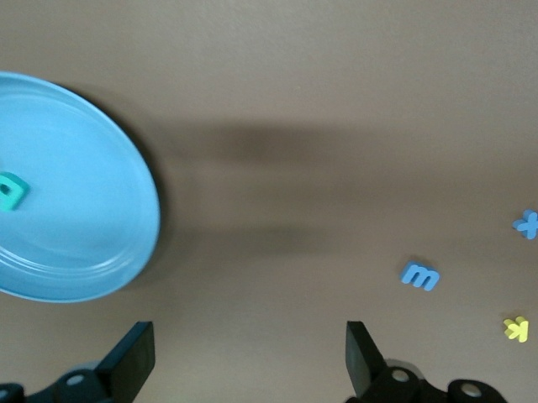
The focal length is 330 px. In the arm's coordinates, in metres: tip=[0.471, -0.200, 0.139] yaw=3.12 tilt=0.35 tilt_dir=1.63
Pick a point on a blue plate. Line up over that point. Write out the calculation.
Blue plate: pixel (79, 237)
Going straight down, the gripper lands at: (254, 205)
Error right in the image ≈ -0.162 m
Error up in the image ≈ -0.022 m
Image right, in the arm's axes = (cos(yaw), sin(yaw)) = (cos(3.12), sin(3.12)) = (-1.000, 0.022)
Image up, in the arm's axes = (-sin(yaw), cos(yaw)) = (-0.022, -1.000)
Move = error right × image right + error up × image up = -0.162 × (-1.000, 0.022) + (-0.022) × (-0.022, -1.000) = (0.162, 0.018) m
Goal = tip + move = (0.471, -0.200) + (0.162, 0.018) = (0.633, -0.182) m
Length of the move = √(0.162² + 0.018²) = 0.163 m
Lined up already (within 0.02 m)? 0.163 ≥ 0.02, so no
